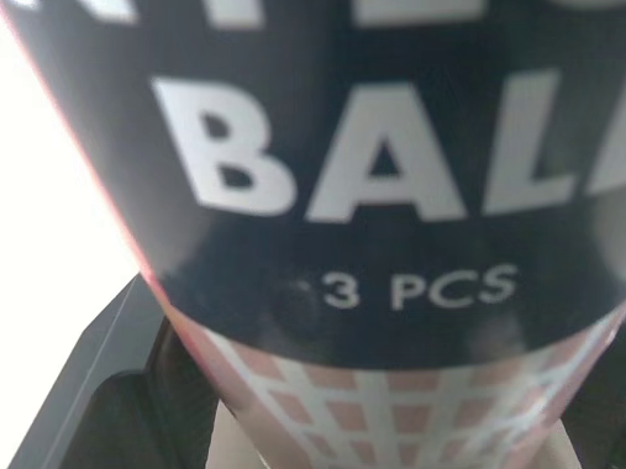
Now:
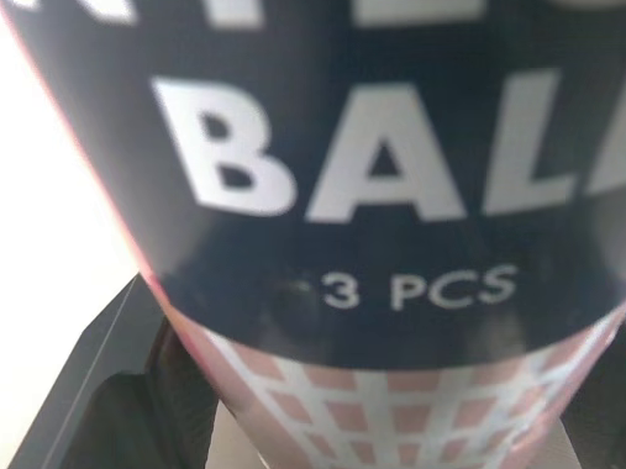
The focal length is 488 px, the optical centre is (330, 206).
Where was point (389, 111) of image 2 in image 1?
moved
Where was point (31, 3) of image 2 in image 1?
on the gripper
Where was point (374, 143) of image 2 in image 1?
moved
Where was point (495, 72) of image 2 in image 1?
on the gripper
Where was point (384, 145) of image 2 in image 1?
moved
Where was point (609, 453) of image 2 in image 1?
on the gripper
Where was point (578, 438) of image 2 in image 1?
on the gripper
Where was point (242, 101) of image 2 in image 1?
moved
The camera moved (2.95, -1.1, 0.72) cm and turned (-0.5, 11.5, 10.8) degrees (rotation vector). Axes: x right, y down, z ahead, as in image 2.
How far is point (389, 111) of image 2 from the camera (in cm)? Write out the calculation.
Same point in image 1: it moved, so can't triangulate
Depth ≈ 3.6 cm
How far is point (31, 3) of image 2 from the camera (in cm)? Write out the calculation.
Same point in image 1: it moves with the camera, so can't triangulate
Depth ≈ 3.9 cm
